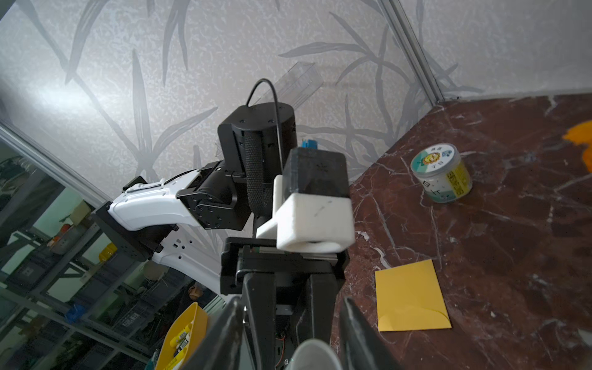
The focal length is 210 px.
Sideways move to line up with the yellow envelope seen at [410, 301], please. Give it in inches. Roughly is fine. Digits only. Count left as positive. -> -8
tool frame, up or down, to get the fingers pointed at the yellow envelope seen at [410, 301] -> down
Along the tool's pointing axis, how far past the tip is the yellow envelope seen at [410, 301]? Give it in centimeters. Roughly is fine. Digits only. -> 18
